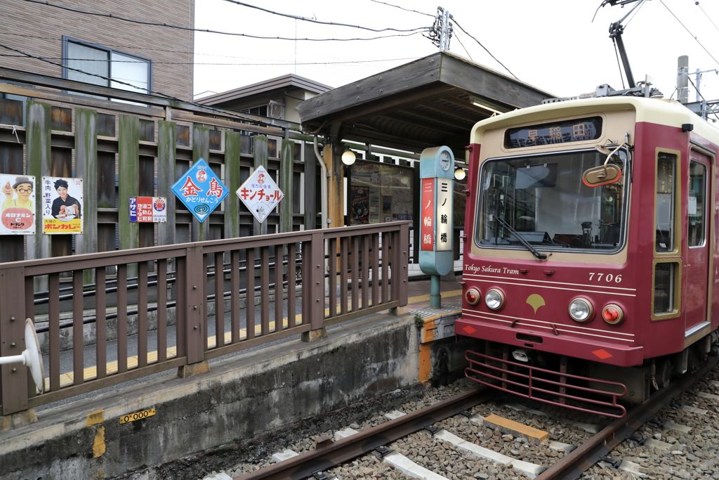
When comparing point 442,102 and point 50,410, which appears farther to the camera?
point 442,102

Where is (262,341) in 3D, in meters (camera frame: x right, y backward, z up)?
(-0.89, -4.36, -0.92)

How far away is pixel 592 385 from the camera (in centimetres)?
502

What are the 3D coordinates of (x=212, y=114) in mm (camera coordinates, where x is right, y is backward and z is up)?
(-2024, -6559, 1719)

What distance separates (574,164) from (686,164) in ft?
3.40

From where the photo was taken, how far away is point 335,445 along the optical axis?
4074 millimetres

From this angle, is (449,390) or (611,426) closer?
(611,426)

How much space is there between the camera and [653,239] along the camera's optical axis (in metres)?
4.32

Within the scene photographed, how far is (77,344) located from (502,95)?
573 centimetres

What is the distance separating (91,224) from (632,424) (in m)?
6.29

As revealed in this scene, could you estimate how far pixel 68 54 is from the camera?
11.3 m

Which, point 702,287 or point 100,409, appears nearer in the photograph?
point 100,409

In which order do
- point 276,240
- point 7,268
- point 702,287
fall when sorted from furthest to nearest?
point 702,287 → point 276,240 → point 7,268

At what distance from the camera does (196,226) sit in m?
6.38

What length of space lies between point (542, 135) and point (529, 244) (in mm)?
1128

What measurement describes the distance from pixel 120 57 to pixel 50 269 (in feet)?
35.9

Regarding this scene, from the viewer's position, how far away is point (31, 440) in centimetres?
295

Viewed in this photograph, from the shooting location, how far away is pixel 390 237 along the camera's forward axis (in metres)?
5.54

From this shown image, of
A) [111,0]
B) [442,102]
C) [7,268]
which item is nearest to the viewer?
[7,268]

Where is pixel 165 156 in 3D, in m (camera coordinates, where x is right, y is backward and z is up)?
(-2.47, -6.06, 1.06)

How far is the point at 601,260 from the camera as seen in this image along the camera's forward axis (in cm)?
445

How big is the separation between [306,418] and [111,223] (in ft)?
11.1

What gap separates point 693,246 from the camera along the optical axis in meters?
4.92
